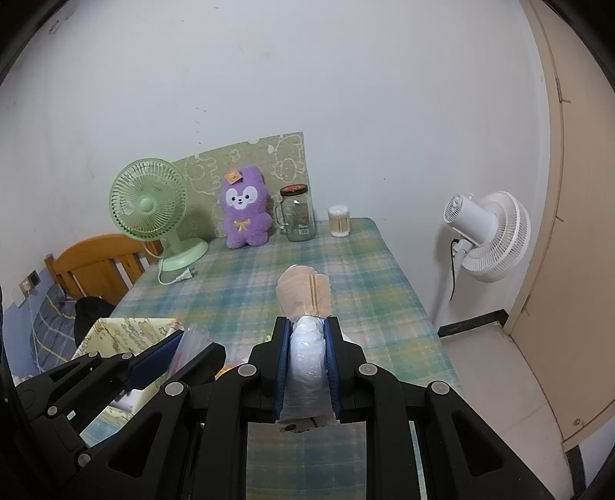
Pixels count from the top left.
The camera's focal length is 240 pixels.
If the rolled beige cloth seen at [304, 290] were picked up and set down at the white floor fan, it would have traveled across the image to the right.
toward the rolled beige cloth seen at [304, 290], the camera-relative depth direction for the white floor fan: closer
